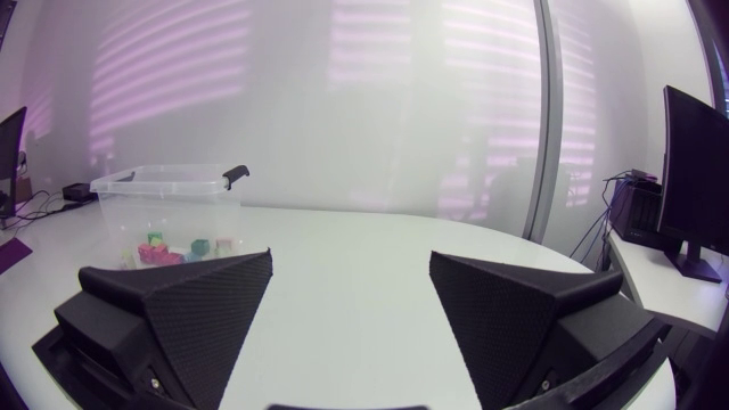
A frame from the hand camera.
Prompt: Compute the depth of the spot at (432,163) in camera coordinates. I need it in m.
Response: Close to 0.795 m.

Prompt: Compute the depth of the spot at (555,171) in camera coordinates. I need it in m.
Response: Close to 0.543 m.

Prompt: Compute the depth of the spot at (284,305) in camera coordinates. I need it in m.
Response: Close to 0.346 m.

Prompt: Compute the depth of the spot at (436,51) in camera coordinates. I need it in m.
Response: Close to 0.712 m.

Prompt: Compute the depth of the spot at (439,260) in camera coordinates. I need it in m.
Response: Close to 0.096 m.

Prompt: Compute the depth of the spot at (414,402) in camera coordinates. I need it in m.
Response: Close to 0.192 m.

